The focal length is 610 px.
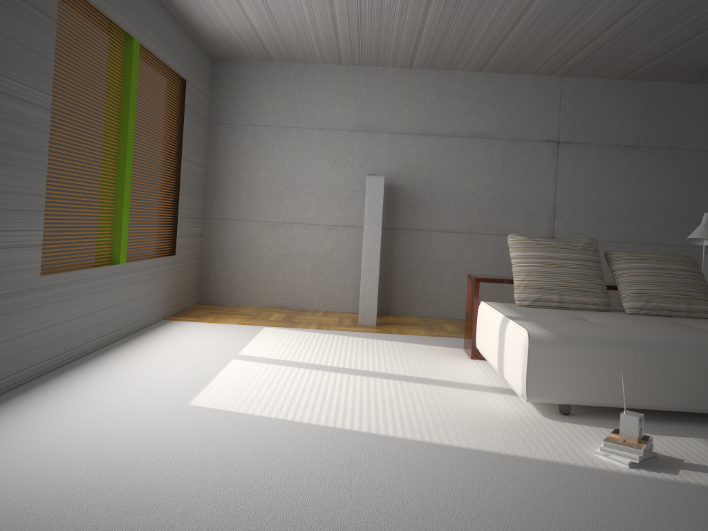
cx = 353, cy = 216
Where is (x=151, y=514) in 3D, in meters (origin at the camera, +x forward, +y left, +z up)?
(2.26, 0.75, -1.10)

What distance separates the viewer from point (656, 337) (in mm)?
3826

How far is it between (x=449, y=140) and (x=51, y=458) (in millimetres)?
6016

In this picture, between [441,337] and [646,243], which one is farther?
[646,243]

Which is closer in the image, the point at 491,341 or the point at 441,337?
the point at 491,341

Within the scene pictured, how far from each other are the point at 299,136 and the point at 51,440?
536cm

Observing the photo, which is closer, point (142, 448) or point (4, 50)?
point (142, 448)

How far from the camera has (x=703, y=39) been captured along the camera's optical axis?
6048 mm

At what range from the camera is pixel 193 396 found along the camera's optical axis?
3.77 m

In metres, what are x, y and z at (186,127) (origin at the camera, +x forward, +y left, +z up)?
(6.84, 1.88, 1.00)

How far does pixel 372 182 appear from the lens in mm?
6823

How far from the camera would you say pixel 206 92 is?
7.58 meters

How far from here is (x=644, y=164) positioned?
7.72 metres

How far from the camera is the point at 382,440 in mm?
3183

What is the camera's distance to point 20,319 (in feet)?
12.2

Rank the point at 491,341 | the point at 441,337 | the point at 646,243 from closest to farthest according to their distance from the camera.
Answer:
the point at 491,341, the point at 441,337, the point at 646,243

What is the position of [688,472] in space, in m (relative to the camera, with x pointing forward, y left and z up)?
(2.99, -1.64, -1.25)

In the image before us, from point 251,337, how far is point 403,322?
211cm

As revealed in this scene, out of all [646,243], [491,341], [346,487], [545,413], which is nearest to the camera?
[346,487]

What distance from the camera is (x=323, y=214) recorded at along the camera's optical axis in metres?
7.78

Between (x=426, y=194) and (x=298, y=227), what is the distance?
1680mm

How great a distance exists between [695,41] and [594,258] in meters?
2.68

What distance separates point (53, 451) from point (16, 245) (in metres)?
1.39
